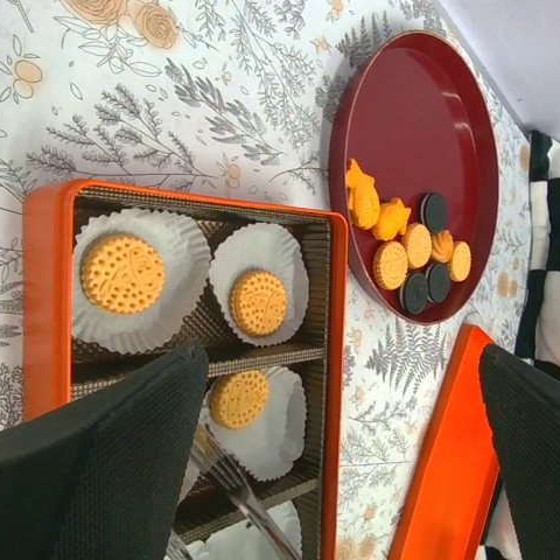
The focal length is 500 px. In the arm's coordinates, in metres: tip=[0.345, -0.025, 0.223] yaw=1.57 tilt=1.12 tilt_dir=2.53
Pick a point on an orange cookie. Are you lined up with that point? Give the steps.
Orange cookie: pixel (123, 274)
Where the gripper would land if lowered vertically: (67, 307)
Gap right in the picture ~ 0.028 m
Gap up in the picture ~ 0.018 m
Picture right, in the arm's axes = (cos(yaw), sin(yaw)) = (cos(1.57), sin(1.57)) = (0.001, 1.000)
Picture up, in the arm's axes = (-sin(yaw), cos(yaw)) = (-1.000, 0.001)
Move = gap right * picture right + gap up * picture up = 0.028 * (0.001, 1.000) + 0.018 * (-1.000, 0.001) = (-0.018, 0.028) m
Target = tip + move = (0.345, -0.025) + (-0.018, 0.028) = (0.327, 0.003) m
Length of the move = sqrt((-0.018)**2 + 0.028**2) = 0.033 m
Lined up (within 0.02 m)? 0.033 >= 0.02, so no
